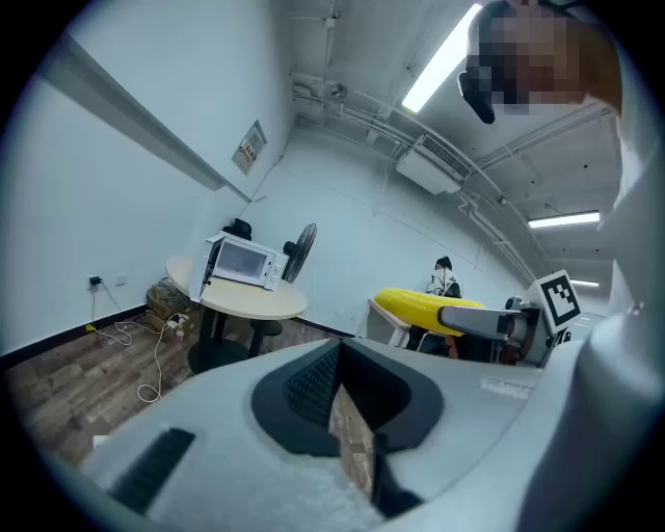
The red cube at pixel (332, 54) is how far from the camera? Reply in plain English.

I can't find the red cube in this picture.

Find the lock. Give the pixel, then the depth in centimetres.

I'd need a view that shows the lock, and this one doesn't.

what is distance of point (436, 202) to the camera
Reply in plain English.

In camera coordinates, point (436, 202) has a depth of 253 cm.

